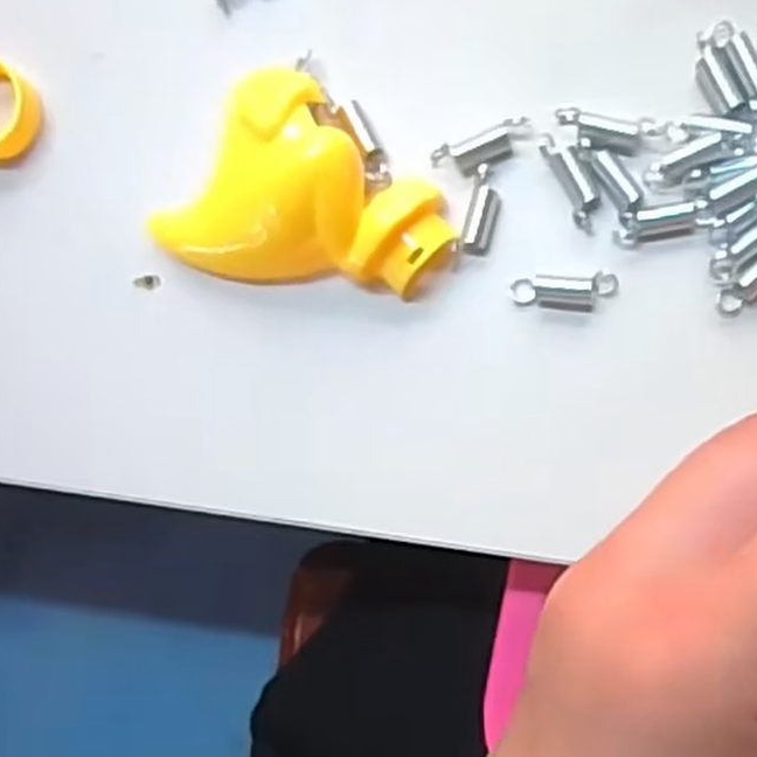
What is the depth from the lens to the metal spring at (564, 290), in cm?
25.1
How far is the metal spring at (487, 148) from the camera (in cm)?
25.3
